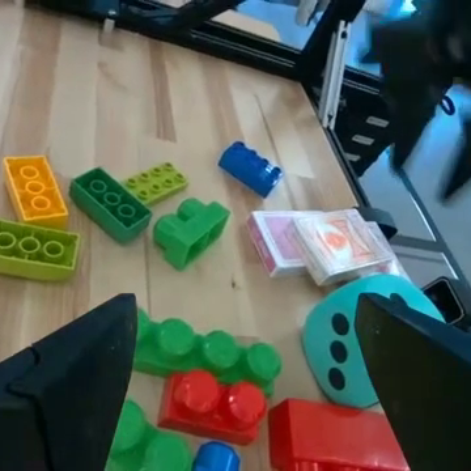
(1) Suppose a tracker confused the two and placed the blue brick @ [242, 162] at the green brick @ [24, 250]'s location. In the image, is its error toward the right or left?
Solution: left
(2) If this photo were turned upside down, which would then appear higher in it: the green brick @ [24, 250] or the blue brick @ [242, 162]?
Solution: the green brick
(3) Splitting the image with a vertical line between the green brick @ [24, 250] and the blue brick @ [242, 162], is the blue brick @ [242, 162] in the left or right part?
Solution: right
